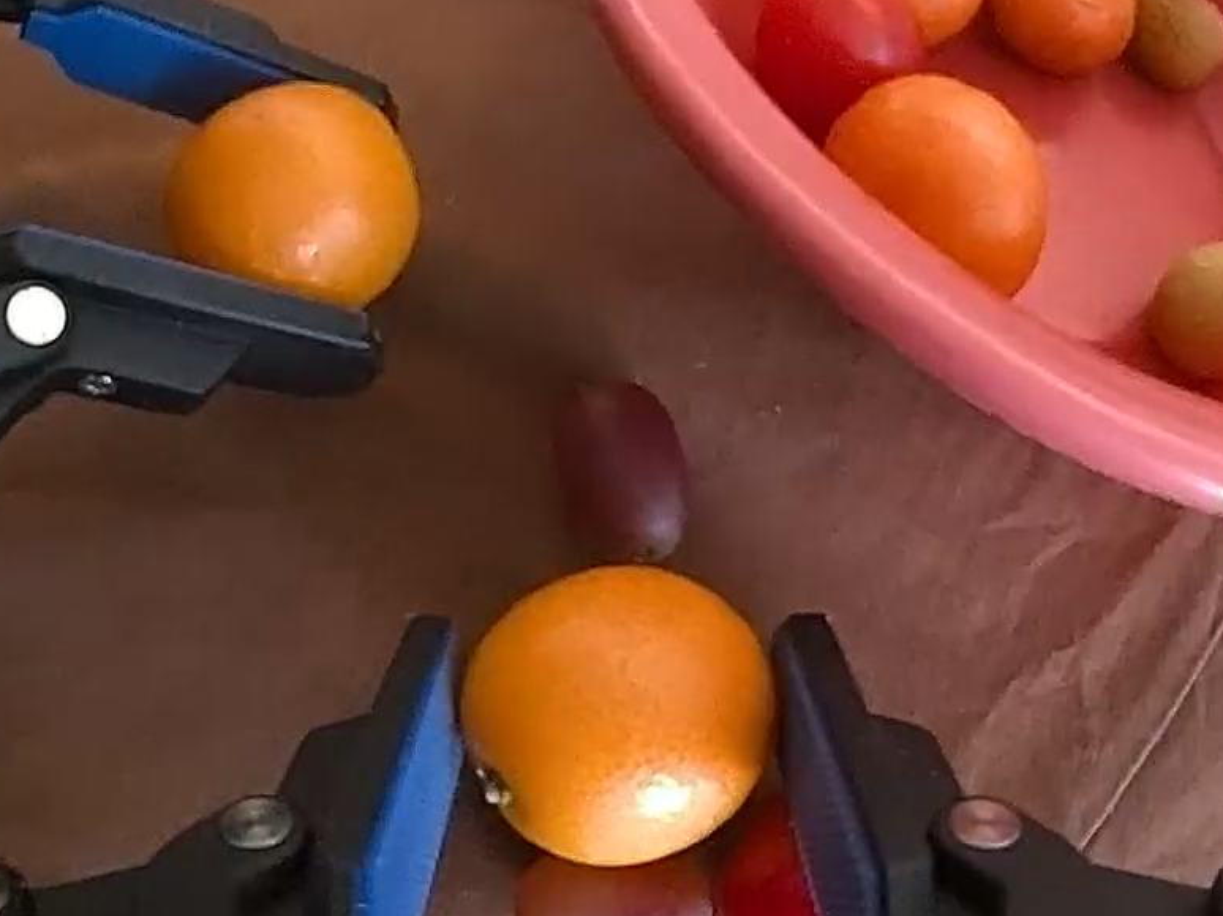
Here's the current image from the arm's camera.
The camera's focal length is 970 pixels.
Question: Name the side of the red tomato at 827,40 where the large orange at 615,695 isn't, left or right.
A) right
B) left
Answer: A

Question: Which sits closer to the frame's right border: the red tomato at 827,40 or the large orange at 615,695?
A) the red tomato
B) the large orange
Answer: A

Question: If this scene were split into depth-ordered layers for compositing, would the layer for the red tomato at 827,40 sit below the layer for the large orange at 615,695?
A) yes
B) no
Answer: A

Question: Rebuilding this photo as paper cutout layers, should the red tomato at 827,40 be placed in front of the large orange at 615,695?
A) no
B) yes
Answer: A

Question: Would the red tomato at 827,40 have a smaller row number than the large orange at 615,695 in an image array where row 0 is the top?
A) yes
B) no
Answer: A

